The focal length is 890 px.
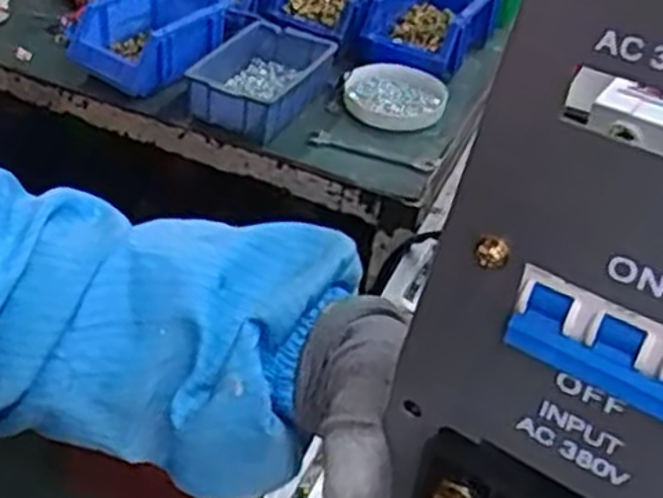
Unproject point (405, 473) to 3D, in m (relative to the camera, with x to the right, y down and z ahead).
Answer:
(0.024, 0.074, 0.311)

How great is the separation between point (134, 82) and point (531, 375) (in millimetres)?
718

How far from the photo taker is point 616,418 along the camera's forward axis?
252mm

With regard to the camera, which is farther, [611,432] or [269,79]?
[269,79]

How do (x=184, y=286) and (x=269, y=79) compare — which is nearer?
(x=184, y=286)

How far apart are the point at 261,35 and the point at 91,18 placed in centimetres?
18.6

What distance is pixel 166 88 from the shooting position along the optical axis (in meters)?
0.91

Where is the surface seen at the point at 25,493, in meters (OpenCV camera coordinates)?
(-0.472, 0.377, 1.359)

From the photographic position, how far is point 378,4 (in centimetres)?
98.4

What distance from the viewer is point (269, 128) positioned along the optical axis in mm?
852

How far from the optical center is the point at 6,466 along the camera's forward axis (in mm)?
1379

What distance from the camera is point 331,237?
0.39m

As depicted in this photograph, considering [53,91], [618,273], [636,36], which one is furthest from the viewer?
[53,91]

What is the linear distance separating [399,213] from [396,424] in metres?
0.53

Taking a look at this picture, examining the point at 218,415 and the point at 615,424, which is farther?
the point at 218,415

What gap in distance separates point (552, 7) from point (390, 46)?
804 mm

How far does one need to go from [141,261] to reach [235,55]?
632mm

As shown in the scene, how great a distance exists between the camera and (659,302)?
0.740ft

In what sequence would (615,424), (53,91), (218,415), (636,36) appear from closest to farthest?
1. (636,36)
2. (615,424)
3. (218,415)
4. (53,91)

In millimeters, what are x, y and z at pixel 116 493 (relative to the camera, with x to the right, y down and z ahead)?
(-345, 389, 1427)

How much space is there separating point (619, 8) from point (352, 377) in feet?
0.59

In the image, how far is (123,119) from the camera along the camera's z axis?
0.89 meters

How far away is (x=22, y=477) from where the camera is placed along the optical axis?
54.33 inches
